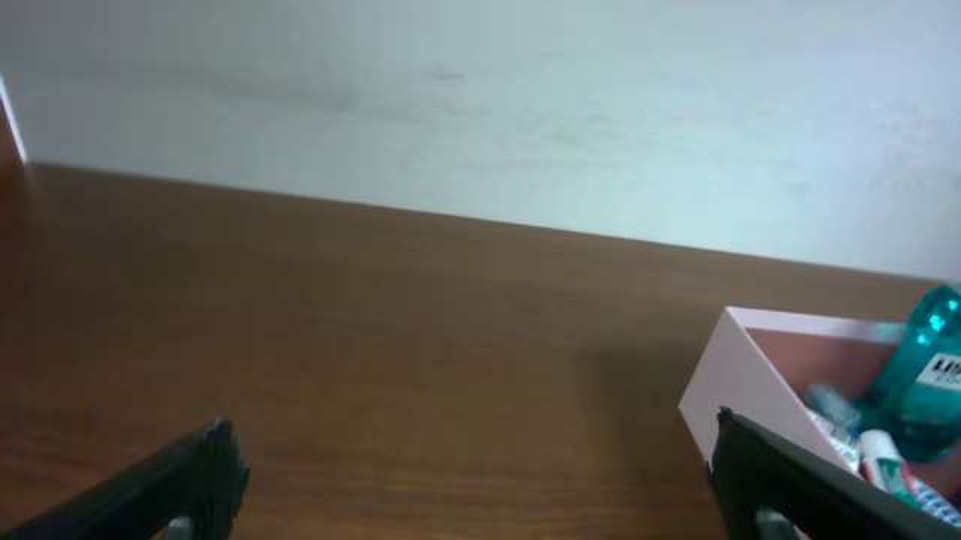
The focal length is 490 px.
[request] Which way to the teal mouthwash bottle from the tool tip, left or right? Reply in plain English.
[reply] That's right.
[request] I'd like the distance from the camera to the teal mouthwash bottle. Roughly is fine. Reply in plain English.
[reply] Approximately 32 cm.
